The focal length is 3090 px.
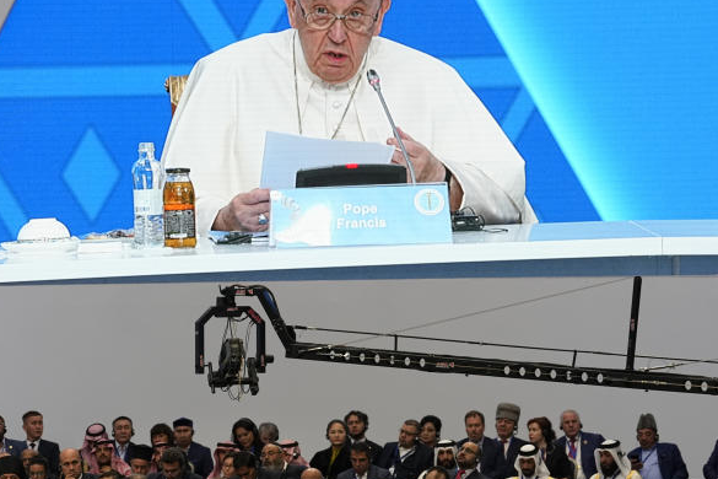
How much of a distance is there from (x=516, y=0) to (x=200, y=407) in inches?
145

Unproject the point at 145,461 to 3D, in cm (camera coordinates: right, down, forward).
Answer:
(-127, 132, 1835)

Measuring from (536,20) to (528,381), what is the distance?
260cm

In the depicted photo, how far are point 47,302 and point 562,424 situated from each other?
4500 millimetres

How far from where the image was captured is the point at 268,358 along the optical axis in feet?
53.5

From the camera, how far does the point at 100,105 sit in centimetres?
2238

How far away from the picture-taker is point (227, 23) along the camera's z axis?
22305 mm

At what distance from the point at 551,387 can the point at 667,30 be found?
8.76 ft

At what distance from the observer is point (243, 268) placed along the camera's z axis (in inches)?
867

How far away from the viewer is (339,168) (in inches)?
828

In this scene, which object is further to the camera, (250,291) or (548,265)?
(548,265)

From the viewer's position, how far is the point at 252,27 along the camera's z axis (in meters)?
22.3

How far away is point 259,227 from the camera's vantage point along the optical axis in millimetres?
21695

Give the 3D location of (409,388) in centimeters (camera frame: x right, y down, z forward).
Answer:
(36, 107, 2208)

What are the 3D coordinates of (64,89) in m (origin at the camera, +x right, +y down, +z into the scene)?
(-2.15, -1.10, 22.46)

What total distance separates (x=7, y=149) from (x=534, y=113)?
12.6 feet

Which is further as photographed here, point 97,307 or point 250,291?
point 97,307

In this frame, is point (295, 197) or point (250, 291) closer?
point (250, 291)

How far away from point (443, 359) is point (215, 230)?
6.77 m

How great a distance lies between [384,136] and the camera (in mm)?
21946

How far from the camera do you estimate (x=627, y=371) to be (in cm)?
1461
